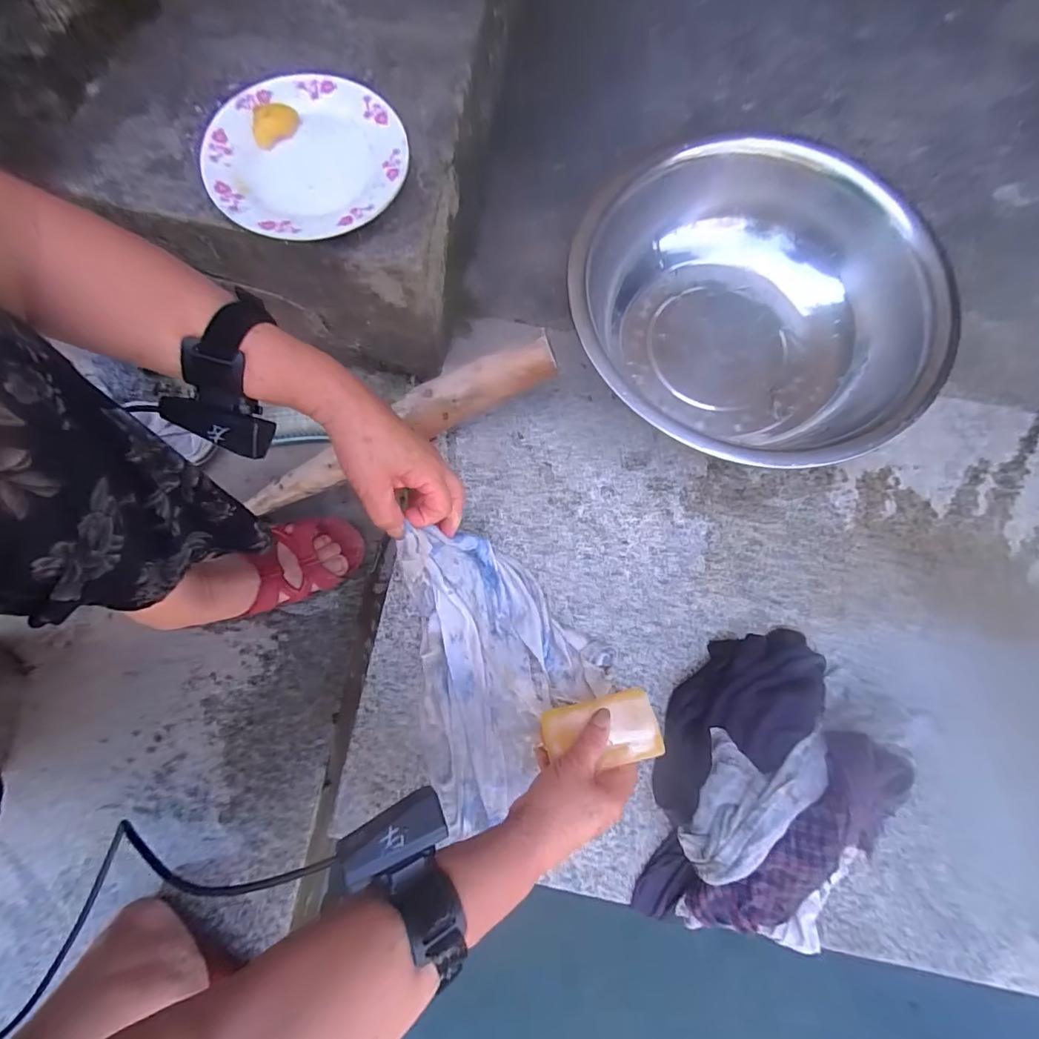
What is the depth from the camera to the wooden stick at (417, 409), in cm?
53.2
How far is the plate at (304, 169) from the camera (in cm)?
42.1
